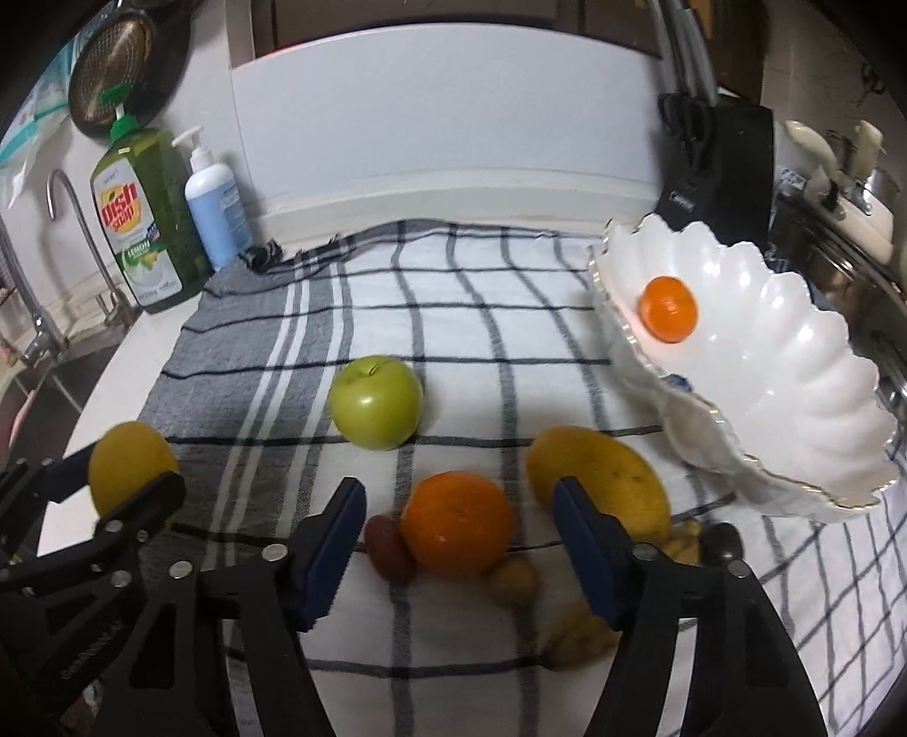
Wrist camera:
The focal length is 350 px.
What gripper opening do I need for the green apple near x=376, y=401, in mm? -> 48mm
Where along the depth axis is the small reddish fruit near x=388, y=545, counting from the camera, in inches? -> 5in
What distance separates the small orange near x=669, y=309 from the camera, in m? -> 0.21m
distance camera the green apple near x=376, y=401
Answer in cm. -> 16cm
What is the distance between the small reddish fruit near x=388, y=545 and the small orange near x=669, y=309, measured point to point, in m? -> 0.22m
